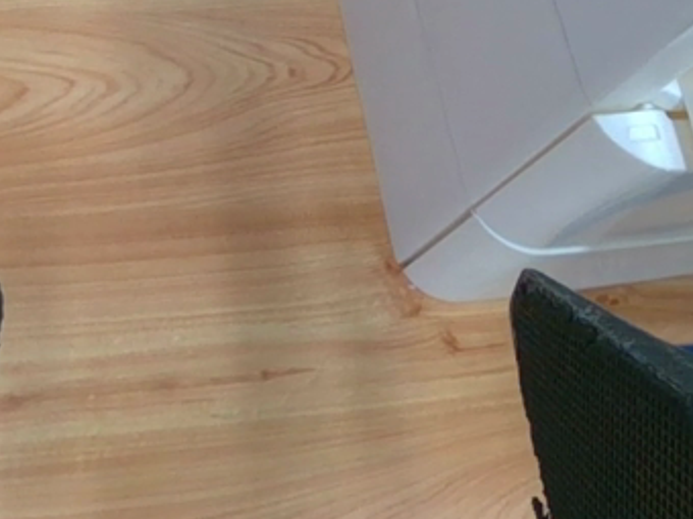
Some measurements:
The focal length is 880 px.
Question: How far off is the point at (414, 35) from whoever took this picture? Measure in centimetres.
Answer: Somewhere near 31.0cm.

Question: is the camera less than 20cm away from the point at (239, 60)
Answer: nope

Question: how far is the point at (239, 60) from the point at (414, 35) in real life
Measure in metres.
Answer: The distance is about 0.092m.

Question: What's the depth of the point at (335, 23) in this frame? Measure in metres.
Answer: Roughly 0.385m from the viewpoint.

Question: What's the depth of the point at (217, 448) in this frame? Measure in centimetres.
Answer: 32.5cm, roughly.

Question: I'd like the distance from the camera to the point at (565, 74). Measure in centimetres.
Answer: Its depth is about 22.1cm.

